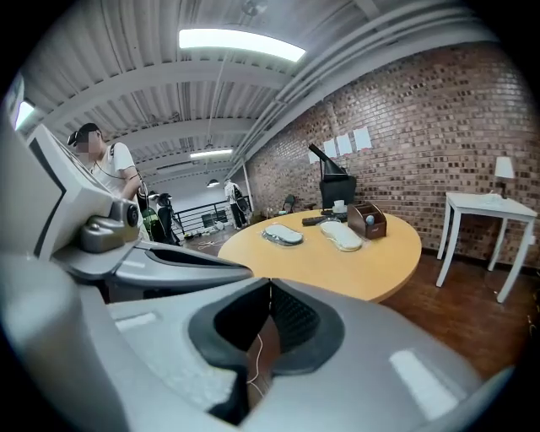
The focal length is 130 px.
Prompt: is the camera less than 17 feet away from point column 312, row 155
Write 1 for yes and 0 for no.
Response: 1

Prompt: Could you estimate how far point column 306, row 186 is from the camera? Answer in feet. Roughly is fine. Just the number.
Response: 8

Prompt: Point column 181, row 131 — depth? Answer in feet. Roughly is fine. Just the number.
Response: 7

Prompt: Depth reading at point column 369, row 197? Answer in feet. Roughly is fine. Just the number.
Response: 5

